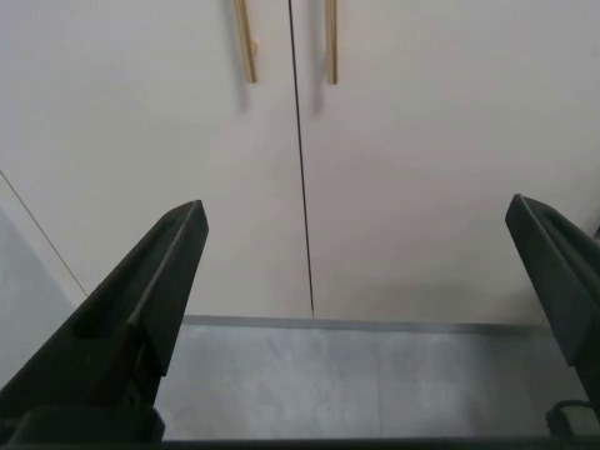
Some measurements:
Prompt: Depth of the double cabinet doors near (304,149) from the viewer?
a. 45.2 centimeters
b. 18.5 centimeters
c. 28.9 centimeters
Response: a

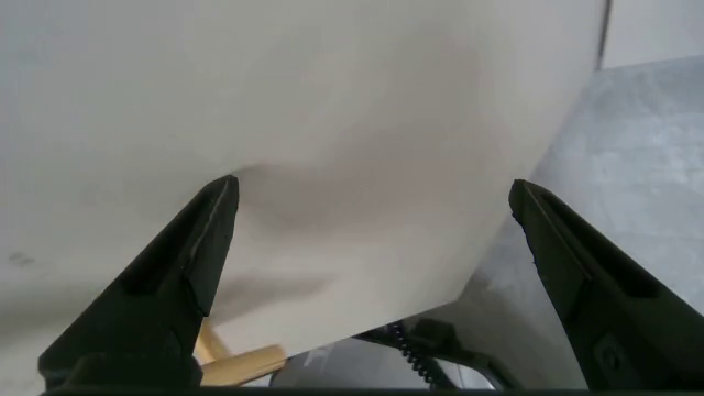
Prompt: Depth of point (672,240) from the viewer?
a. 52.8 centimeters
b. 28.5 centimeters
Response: a

